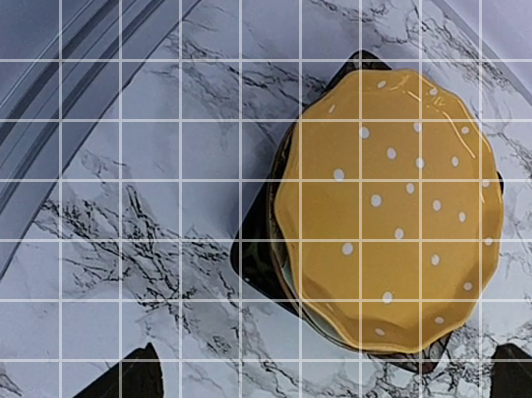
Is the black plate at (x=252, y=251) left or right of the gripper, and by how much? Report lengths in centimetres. My estimate is 4.3 centimeters left.
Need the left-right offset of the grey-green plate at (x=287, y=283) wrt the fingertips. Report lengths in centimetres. 2.2 centimeters left, more or less.
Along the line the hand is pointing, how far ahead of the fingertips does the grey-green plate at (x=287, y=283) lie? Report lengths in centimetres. Still 11.7 centimeters.
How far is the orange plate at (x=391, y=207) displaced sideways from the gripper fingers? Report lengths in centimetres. It's 4.6 centimeters right.
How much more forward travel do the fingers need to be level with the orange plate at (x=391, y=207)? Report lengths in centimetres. 17.2 centimeters ahead.
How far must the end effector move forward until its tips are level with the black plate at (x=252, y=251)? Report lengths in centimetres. About 13.3 centimeters along the axis.
